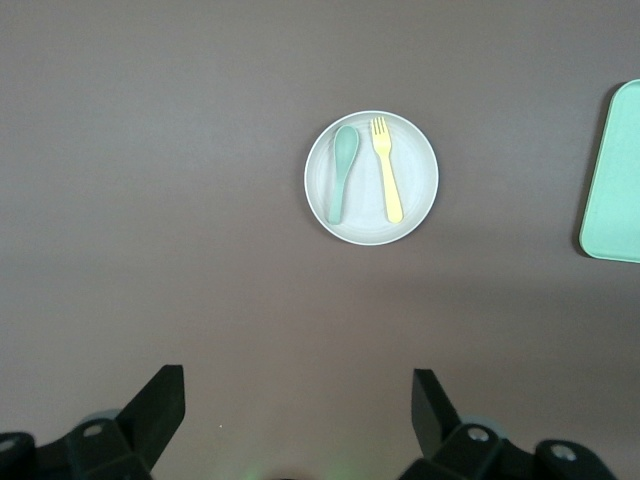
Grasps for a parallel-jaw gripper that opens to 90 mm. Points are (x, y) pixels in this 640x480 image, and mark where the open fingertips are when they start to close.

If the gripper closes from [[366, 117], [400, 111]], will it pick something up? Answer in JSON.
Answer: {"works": false, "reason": "finger_hits_object"}

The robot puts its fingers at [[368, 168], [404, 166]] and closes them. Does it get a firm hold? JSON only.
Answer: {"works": true}

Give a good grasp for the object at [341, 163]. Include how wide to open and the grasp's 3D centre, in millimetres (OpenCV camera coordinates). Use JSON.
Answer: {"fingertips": [[366, 169], [407, 170]], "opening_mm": 63, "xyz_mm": [98, -114, 598]}

